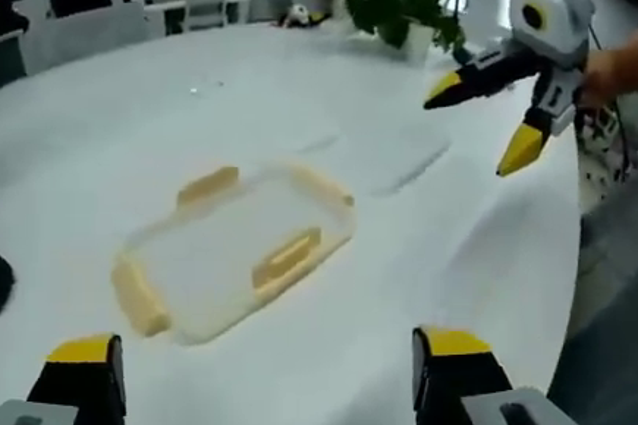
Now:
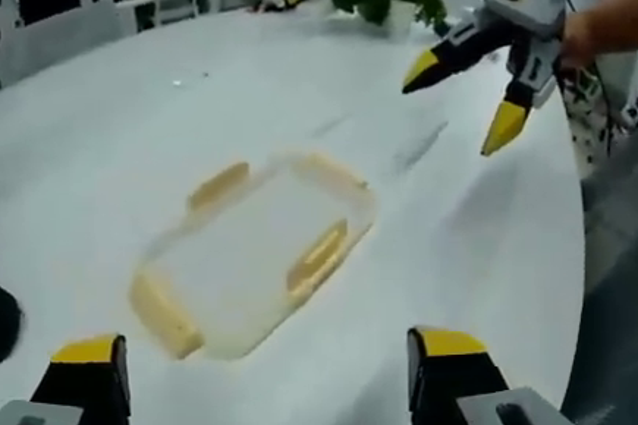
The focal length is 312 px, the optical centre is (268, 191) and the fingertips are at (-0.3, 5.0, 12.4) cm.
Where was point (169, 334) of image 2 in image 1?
[140, 315]
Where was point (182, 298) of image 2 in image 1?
[157, 285]
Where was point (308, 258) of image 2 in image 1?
[274, 259]
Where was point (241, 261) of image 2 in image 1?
[217, 257]
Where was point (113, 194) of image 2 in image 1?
[113, 185]
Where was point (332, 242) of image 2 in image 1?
[301, 247]
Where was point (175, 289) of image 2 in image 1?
[152, 276]
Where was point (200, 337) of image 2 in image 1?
[167, 321]
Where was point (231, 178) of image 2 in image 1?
[220, 179]
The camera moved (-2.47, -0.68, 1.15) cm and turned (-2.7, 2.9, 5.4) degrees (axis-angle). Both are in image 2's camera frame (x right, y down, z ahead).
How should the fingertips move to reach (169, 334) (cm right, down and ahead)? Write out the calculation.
Match in image 1: (140, 315)
Lens distortion: too large to triangulate
Depth ≈ 16.6 cm
Right of the camera ≈ -5.9 cm
Down from the camera ≈ 8.6 cm
Offset = (right, down, depth) - fingertips = (-5.9, 8.6, 16.6) - (-0.3, 5.0, 12.4) = (-5.6, 3.6, 4.2) cm
Between the fingers? no
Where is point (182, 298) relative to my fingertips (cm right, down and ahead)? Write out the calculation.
Match in image 1: (157, 285)
Lens distortion: small
Corrected for the turn = (157, 285) rotated by (2.7, -2.9, -5.4) degrees = (149, 282)
Shift in x = 149 - 182 = -33 px
Pixels from centre = 149 - 268 = -119 px
Depth = (focal length * move right - pixels from centre * move ahead) / shift = (312 * (-2.47) - (-119) * 1.15) / (-33) = (-770.64 - (-136.85)) / (-33) = -633.79 / (-33) = 19.2 cm
Right of the camera ≈ -5.7 cm
Down from the camera ≈ 7.1 cm
Offset = (right, down, depth) - fingertips = (-5.7, 7.1, 19.2) - (-0.3, 5.0, 12.4) = (-5.4, 2.1, 6.8) cm
Between the fingers? no
